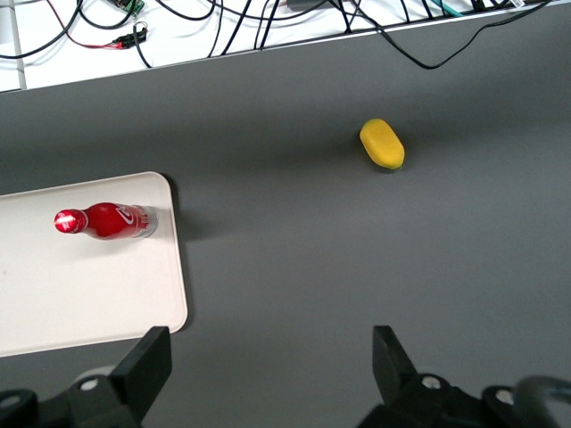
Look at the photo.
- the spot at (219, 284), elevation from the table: 0.000 m
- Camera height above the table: 0.563 m
